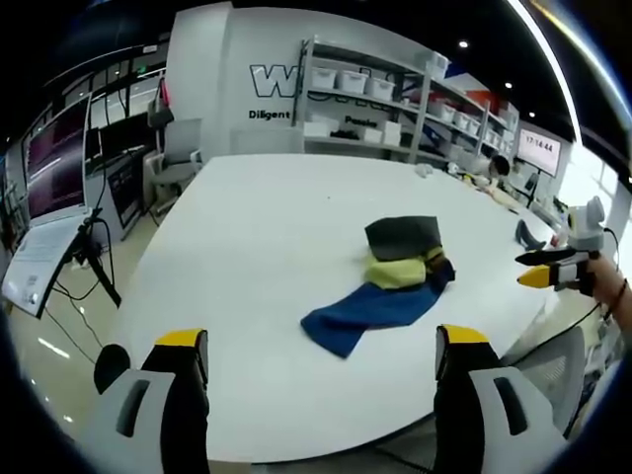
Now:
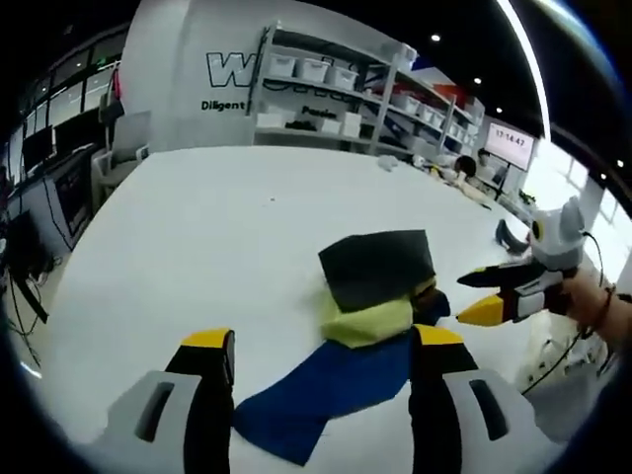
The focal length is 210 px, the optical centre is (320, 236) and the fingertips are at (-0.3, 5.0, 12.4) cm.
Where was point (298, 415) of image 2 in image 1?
[346, 323]
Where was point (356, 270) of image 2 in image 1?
[388, 238]
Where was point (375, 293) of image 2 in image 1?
[400, 252]
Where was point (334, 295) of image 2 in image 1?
[373, 251]
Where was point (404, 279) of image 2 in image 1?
[419, 246]
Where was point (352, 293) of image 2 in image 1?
[385, 251]
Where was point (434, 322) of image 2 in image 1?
[443, 285]
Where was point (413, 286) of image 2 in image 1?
[426, 252]
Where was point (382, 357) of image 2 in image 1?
[405, 297]
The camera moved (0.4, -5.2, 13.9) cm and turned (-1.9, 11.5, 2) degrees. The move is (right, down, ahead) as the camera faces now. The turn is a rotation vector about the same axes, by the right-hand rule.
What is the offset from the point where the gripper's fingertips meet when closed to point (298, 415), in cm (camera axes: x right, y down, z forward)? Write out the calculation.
Same point in image 1: (346, 323)
Lens distortion: too large to triangulate
Depth by eye ≈ 14.0 cm
Right of the camera ≈ -2.0 cm
Down from the camera ≈ 16.4 cm
From the fingertips = (right, down, depth) − fingertips = (-2.0, 16.4, 14.0) − (-0.3, 5.0, 12.4) = (-1.7, 11.4, 1.6) cm
Between the fingers? no
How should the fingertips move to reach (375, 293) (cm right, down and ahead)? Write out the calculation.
Same point in image 1: (400, 252)
Lens distortion: small
With the camera's turn undone = (400, 252) rotated by (1.9, -11.5, -2) degrees = (355, 242)
Parallax in y = 242 − 293 = -51 px
Pixels from centre = 242 − 236 = 6 px
Depth = (focal length × move down − pixels from centre × move ahead) / parallax = (210 × (-5.2) − 6 × 13.9) / (-51) = (-1092 − 83.4) / (-51) = -1175.4 / (-51) = 23.0 cm
Right of the camera ≈ 6.3 cm
Down from the camera ≈ 6.5 cm
From the fingertips = (right, down, depth) − fingertips = (6.3, 6.5, 23.0) − (-0.3, 5.0, 12.4) = (6.6, 1.5, 10.6) cm
Between the fingers? no
